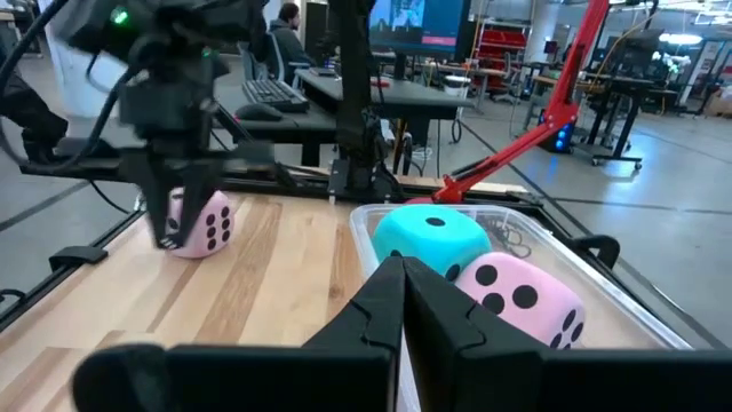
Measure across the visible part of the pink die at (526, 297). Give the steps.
True size ~ 9.2 cm
Endpoints: (470, 263), (581, 330)
Size in the image = sqrt((581 - 470)**2 + (330 - 263)**2) = 130 px
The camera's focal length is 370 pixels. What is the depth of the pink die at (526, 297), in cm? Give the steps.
Depth = focal length * true size / size in the image = 370 * 9.2 / 130 = 26.2 cm
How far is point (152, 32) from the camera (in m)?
0.328
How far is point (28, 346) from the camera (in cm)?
35.7
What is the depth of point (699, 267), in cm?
238.8
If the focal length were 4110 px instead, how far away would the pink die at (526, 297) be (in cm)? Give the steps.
Depth = focal length * true size / size in the image = 4110 * 9.2 / 130 = 290.9 cm
